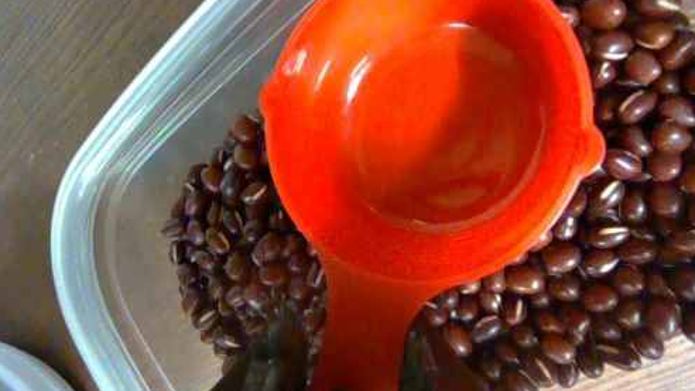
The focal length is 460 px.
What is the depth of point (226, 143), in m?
0.12
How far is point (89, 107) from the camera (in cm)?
20.3
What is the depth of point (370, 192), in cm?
10.1
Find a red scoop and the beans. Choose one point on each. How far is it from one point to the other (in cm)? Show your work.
Red scoop: pixel (437, 115), depth ≈ 9.8 cm
Beans: pixel (677, 185), depth ≈ 8.6 cm
Difference across the image ≈ 4.6 cm
Depth difference = 9.8 - 8.6 = 1.2 cm
Distance = sqrt(difference across the image^2 + depth difference^2) = sqrt(4.6^2 + 1.2^2) = 4.8 cm
